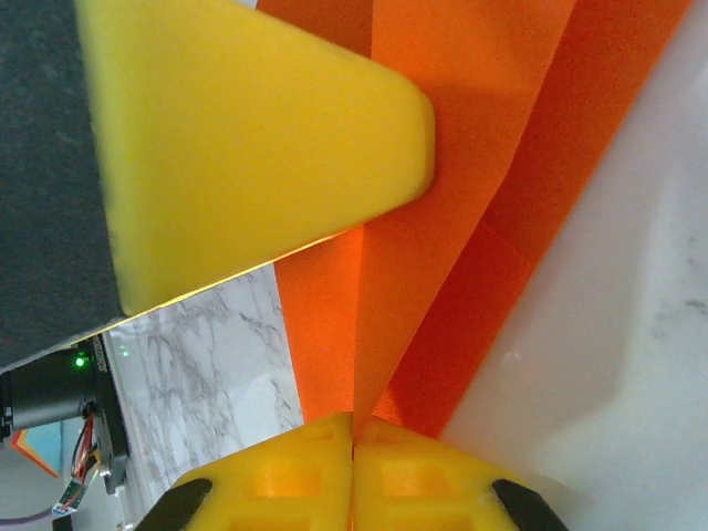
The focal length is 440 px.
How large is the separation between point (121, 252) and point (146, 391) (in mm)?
262

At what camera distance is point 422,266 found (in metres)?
0.067

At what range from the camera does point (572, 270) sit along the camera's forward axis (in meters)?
0.063

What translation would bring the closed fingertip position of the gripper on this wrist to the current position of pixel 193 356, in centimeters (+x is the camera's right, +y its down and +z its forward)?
(-7.3, 0.3, 10.3)

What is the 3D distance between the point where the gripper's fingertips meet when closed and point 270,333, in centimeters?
5.3

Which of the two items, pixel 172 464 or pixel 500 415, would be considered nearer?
pixel 500 415

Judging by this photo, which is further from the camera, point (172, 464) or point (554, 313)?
point (172, 464)

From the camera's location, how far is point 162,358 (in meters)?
0.235

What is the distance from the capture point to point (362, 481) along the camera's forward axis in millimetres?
64

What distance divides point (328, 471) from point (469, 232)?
0.042 m

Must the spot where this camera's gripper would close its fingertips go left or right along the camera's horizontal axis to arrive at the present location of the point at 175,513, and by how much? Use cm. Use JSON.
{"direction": "left", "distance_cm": 2.4}

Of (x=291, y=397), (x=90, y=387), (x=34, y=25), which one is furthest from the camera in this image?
(x=90, y=387)

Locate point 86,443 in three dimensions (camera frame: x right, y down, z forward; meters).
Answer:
(-0.227, 0.148, 0.367)

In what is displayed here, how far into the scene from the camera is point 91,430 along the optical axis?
374 millimetres

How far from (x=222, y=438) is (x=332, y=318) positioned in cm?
10.2

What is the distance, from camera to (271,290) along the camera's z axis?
0.134 metres

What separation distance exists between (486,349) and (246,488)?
0.044m

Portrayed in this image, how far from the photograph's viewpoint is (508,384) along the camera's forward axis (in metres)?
0.072

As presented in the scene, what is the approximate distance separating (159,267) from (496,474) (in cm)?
5.6

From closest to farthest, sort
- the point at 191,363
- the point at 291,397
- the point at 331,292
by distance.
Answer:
the point at 331,292
the point at 291,397
the point at 191,363

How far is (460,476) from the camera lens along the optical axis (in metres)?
0.066

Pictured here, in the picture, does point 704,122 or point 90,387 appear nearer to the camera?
point 704,122

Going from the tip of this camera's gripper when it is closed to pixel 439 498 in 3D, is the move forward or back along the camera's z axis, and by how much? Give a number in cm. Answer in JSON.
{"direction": "back", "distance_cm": 3.3}

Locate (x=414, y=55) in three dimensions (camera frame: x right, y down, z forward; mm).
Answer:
(9, -31, 63)

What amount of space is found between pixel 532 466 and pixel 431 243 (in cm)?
4.0

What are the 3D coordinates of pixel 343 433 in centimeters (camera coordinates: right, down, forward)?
(-0.2, 3.0, 8.0)

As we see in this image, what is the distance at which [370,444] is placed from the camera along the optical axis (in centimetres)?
7.5
